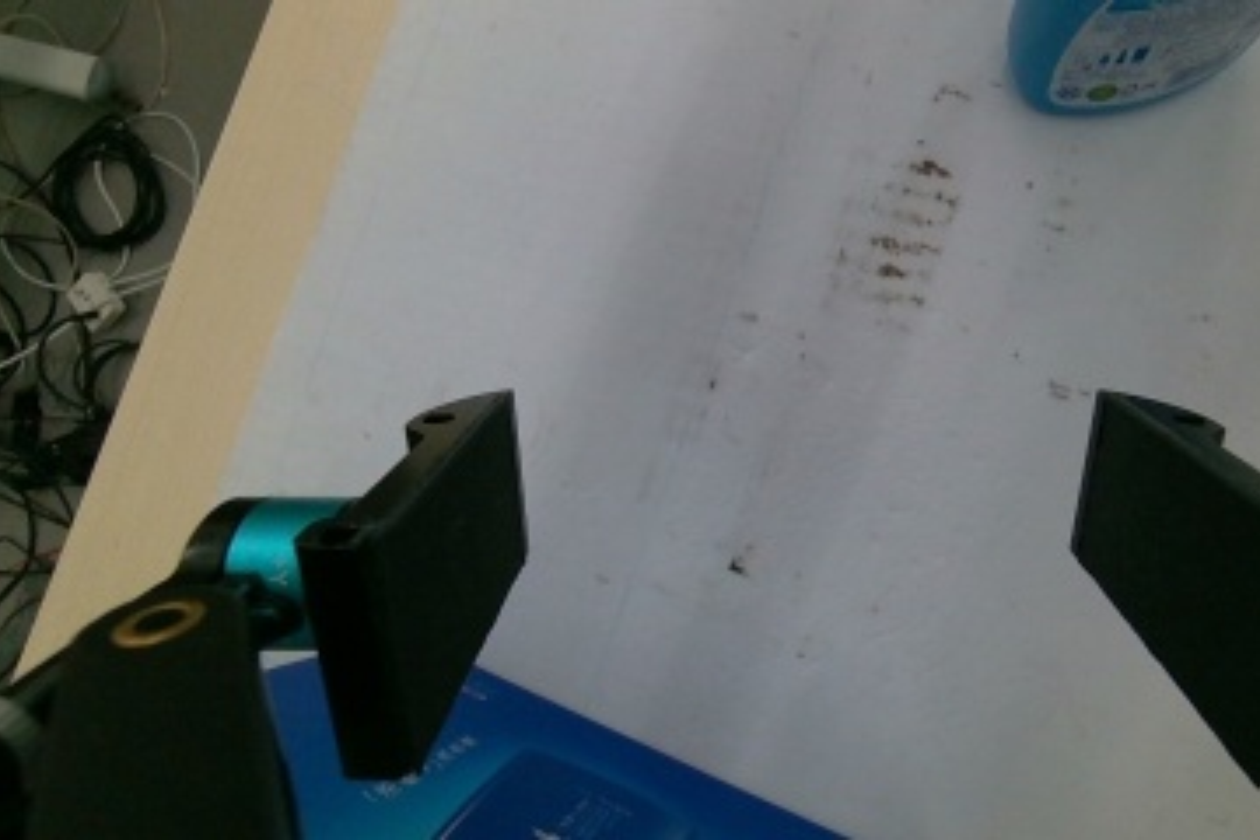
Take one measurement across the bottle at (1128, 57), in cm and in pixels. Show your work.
Actual size: about 7.9 cm
Opposite edges: (1009, 57), (1233, 57)
Apparent size = 1233 - 1009 = 224 px
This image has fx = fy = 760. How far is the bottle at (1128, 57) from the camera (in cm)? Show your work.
Distance = focal length * actual size / apparent size = 760 * 7.9 / 224 = 26.8 cm
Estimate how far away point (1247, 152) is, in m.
0.290
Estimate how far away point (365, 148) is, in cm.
35.5
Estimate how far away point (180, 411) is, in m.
0.381
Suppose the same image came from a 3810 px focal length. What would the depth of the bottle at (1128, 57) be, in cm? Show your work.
Distance = focal length * actual size / apparent size = 3810 * 7.9 / 224 = 134.4 cm
